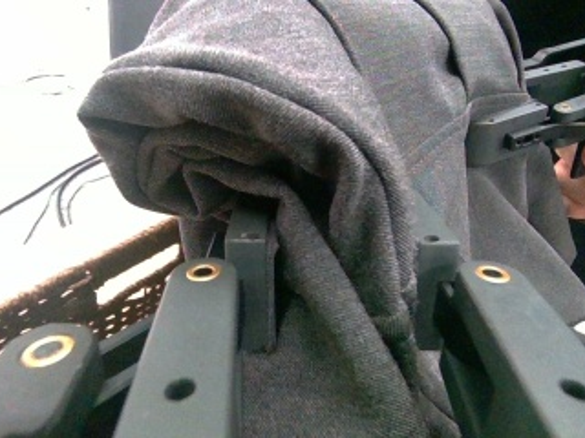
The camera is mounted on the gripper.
**What depth would a depth sensor at the camera report for the surface at [196, 170] in centimeters?**
approx. 9.3 centimetres

**Could you check which is nearer to the camera, the surface at [300, 349] or the surface at [547, 179]?**
the surface at [300, 349]

**the depth at the surface at [273, 261] in centimeters?**
approx. 8.5 centimetres

**Check: the surface at [33, 307] nearer than 18 centimetres to camera?**
no

**Can you tell if the surface at [322, 396] is more than 5 centimetres away from the camera?**
yes

**From this vantage point, how far off is the surface at [86, 174] in centimeters?**
approx. 143.5 centimetres

